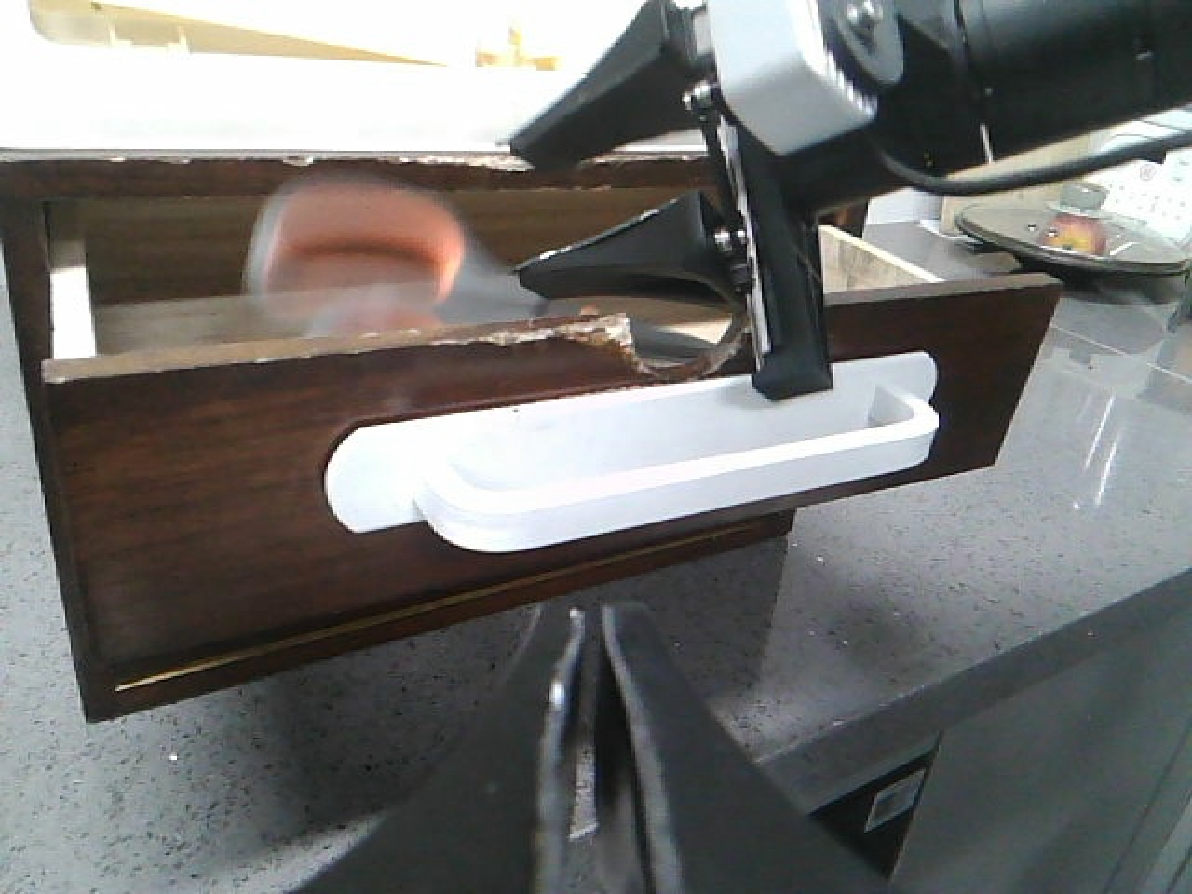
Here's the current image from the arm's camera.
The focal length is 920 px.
Q1. Length of the white handle? In cm, please.
A1. It measures roughly 17.9 cm.

Q2. how wide the white handle is? In cm, please.
A2. Around 3.7 cm, I'd say.

Q3. closer one? the open drawer / the white handle
A3. The open drawer is nearer.

